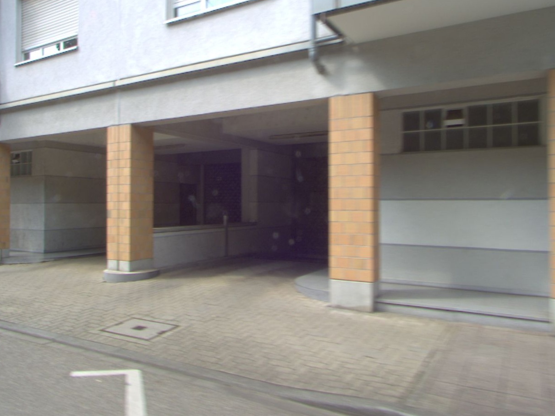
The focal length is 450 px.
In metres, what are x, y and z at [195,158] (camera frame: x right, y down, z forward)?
(-2.86, -1.67, 15.56)

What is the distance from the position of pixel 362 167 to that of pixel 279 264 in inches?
179

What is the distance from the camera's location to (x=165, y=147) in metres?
12.8

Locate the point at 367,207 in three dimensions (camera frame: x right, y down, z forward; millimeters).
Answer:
(1189, -5, 6003)

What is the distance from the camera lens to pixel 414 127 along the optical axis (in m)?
7.05

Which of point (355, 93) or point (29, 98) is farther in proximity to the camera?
point (29, 98)

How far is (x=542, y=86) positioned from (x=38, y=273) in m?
9.31

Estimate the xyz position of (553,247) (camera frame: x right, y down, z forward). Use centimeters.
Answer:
(366, 49, 614)

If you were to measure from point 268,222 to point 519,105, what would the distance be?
24.5 ft

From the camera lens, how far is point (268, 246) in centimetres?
1263

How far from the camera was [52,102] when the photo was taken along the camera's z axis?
9260 mm

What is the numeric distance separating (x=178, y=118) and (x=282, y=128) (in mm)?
2994

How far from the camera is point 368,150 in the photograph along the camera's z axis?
5965 millimetres

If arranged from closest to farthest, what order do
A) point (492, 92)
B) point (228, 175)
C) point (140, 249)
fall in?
point (492, 92), point (140, 249), point (228, 175)

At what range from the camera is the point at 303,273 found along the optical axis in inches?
347

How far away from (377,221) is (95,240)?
372 inches

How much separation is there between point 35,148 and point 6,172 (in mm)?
1363

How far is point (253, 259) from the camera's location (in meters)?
11.0

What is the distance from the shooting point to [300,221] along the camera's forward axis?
14359 millimetres

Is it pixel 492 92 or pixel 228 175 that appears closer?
pixel 492 92

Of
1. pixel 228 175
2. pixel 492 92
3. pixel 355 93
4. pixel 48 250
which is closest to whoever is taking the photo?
pixel 355 93

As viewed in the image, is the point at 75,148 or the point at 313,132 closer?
the point at 313,132

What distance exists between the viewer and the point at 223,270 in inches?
359
